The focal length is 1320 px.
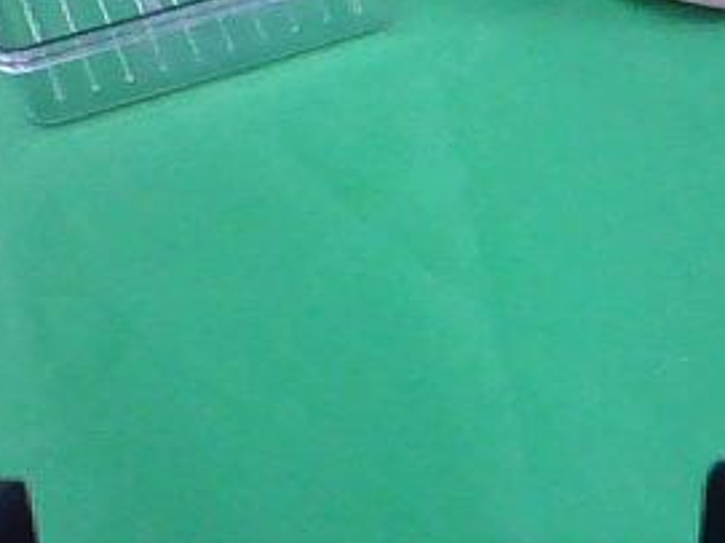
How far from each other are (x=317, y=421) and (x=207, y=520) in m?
0.04

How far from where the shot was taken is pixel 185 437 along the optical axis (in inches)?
14.53

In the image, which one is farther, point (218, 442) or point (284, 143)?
point (284, 143)

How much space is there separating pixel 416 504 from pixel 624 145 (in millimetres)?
134

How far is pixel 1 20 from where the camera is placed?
41.6cm

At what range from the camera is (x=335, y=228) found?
39.8 cm

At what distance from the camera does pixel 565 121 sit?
1.372 feet

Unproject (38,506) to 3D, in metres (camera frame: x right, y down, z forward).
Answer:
(-0.087, 0.063, 0.359)

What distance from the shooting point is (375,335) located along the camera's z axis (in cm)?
38.5

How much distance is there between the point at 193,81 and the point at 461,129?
8.5 cm

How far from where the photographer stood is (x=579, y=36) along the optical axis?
431mm

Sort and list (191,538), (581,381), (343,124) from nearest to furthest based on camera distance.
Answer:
(191,538)
(581,381)
(343,124)

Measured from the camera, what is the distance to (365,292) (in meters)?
0.39

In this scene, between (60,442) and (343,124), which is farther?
(343,124)

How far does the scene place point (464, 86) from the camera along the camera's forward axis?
420 millimetres

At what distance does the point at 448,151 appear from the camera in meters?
0.41

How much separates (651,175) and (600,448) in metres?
0.09

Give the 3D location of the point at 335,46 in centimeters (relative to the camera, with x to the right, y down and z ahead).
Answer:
(-0.9, -7.3, 42.4)

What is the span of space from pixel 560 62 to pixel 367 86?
0.06 meters

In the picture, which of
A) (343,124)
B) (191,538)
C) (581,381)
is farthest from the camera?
(343,124)

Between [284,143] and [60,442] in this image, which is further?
[284,143]

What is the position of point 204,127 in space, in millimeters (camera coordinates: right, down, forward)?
(-49, -45, 408)

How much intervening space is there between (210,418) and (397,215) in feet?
0.28
